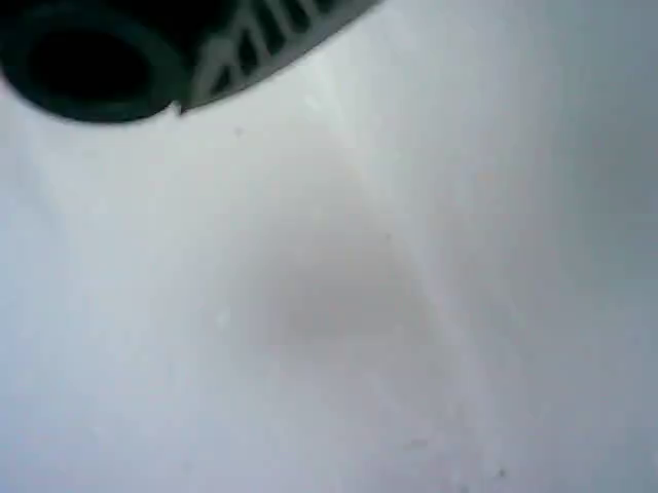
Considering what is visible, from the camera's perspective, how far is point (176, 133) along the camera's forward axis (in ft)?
0.768

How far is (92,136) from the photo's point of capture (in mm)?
236
